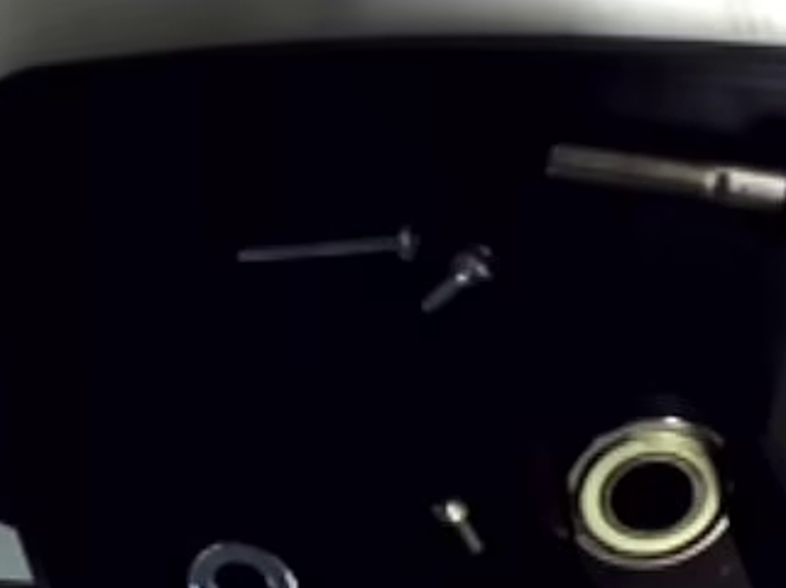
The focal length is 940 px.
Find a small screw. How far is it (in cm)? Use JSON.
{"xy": [454, 278], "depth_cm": 15.8}
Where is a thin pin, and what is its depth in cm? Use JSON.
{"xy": [326, 253], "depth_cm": 15.8}
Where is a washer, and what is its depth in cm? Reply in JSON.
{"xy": [241, 581], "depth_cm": 19.6}
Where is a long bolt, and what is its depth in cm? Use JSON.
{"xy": [689, 177], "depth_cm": 14.5}
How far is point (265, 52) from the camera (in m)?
0.14
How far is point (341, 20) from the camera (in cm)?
14.7
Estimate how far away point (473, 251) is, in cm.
15.7
